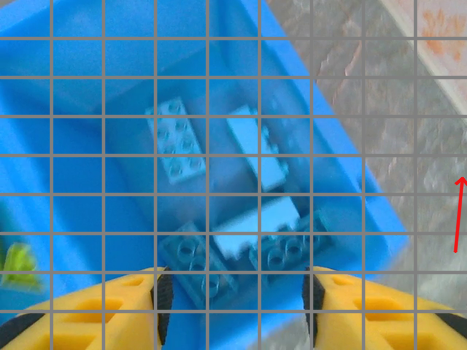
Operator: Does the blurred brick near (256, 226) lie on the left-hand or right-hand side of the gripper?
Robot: right
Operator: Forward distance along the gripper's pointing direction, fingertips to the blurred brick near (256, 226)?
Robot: 10.2 cm
